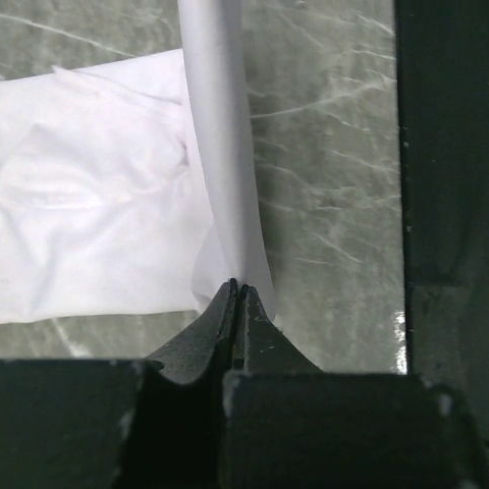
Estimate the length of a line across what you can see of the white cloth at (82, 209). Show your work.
Real size ~ 21.9 cm
Endpoints: (73, 72), (90, 314)
Size in pixels = sqrt((90 - 73)**2 + (314 - 72)**2) = 243 px
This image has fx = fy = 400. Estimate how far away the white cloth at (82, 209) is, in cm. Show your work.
Depth = focal length * real size / size in pixels = 400 * 21.9 / 243 = 36.0 cm
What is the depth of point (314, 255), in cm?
30.5
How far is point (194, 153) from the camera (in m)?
0.329
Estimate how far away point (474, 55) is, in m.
0.294
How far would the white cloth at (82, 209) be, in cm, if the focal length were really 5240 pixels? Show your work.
Depth = focal length * real size / size in pixels = 5240 * 21.9 / 243 = 472.2 cm
